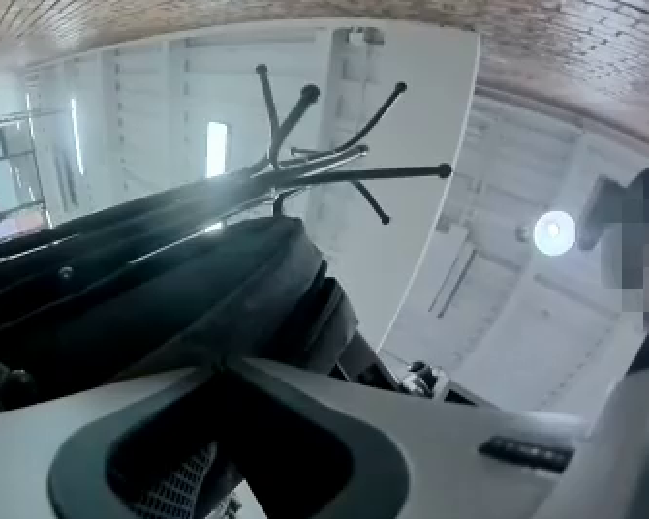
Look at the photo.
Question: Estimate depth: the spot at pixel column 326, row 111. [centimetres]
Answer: 175 centimetres

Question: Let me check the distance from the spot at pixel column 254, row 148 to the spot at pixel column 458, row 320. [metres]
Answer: 3.69 metres

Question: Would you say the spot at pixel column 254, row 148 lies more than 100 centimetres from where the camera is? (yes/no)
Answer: yes

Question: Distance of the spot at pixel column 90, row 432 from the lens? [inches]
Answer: 2 inches

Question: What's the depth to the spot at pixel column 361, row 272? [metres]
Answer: 1.95 metres

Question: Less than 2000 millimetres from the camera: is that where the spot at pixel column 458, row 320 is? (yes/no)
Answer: no

